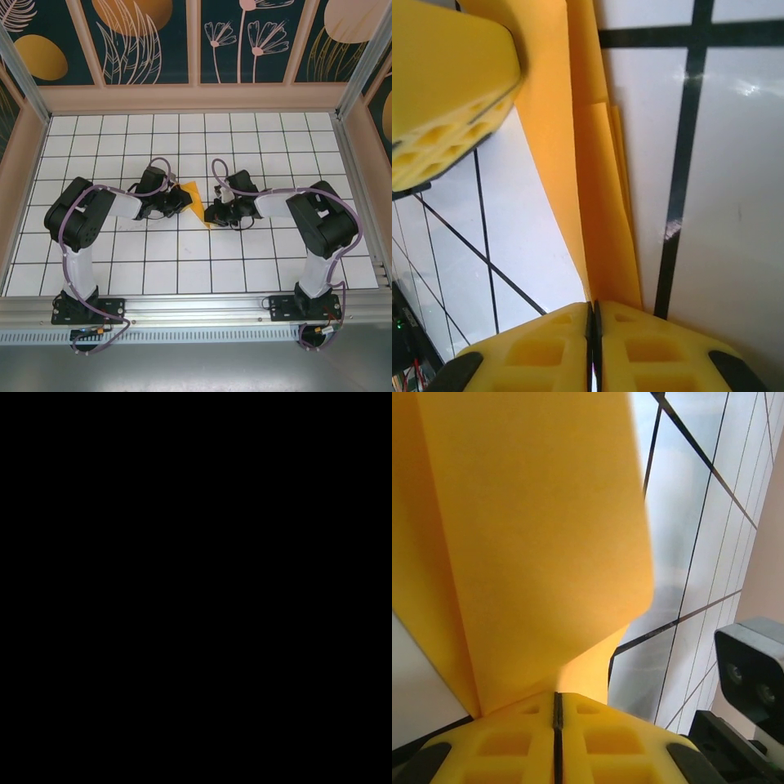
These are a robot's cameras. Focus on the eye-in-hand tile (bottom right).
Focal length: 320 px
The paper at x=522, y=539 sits 52 mm from the gripper's fingertips.
